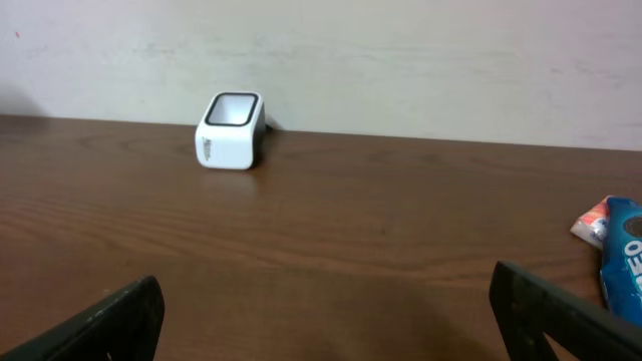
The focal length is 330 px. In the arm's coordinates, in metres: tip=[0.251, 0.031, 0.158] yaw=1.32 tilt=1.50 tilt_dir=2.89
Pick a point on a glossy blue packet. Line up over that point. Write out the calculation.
Glossy blue packet: at (620, 272)
Going straight down, the gripper lands: below the image
Gap right in the image: about 0.271 m
Gap up in the image: about 0.149 m
Image right, in the arm's axes = (cos(yaw), sin(yaw)) = (cos(1.32), sin(1.32)) = (0.248, 0.969)
Image up, in the arm's axes = (-sin(yaw), cos(yaw)) = (-0.969, 0.248)
Move = gap right * image right + gap up * image up = 0.271 * (0.248, 0.969) + 0.149 * (-0.969, 0.248) = (-0.077, 0.300) m
Target = tip + move = (0.251, 0.031) + (-0.077, 0.300) = (0.174, 0.331) m
Distance to move = sqrt((-0.077)^2 + 0.300^2) = 0.310 m
Lined up before moving (within 0.02 m)? 0.310 >= 0.02, so no
